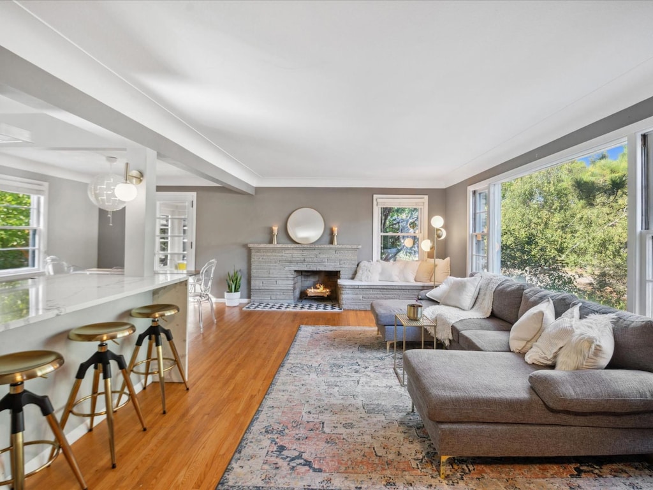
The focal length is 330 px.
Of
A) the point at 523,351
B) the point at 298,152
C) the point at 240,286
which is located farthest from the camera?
the point at 240,286

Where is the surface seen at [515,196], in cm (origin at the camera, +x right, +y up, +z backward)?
(249, 64, -439)

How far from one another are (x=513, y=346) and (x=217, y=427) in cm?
228

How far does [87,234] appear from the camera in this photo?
6367mm

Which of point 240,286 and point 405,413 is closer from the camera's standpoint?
point 405,413

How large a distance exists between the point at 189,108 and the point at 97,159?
9.57ft

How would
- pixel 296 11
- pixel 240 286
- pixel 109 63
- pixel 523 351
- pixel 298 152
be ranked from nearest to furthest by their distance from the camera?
1. pixel 296 11
2. pixel 109 63
3. pixel 523 351
4. pixel 298 152
5. pixel 240 286

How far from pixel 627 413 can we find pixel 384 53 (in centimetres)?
245

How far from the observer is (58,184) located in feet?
18.6

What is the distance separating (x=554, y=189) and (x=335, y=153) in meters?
2.65

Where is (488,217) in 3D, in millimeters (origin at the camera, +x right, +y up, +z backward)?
(2271, 388, -4660)

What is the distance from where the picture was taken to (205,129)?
3533 mm

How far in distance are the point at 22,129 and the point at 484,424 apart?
3981mm

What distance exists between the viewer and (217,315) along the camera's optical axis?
545 centimetres

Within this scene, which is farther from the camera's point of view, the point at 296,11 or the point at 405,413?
the point at 405,413

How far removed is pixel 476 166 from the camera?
4.93 m

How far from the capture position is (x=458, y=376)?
201cm

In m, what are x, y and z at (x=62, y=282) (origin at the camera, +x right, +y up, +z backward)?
(-1.99, -0.28, -2.51)

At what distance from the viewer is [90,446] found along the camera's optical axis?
2033mm

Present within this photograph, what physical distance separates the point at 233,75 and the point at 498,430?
275 centimetres

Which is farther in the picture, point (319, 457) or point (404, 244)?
point (404, 244)

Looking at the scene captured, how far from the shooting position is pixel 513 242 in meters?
4.40

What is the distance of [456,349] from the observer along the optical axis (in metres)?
3.35
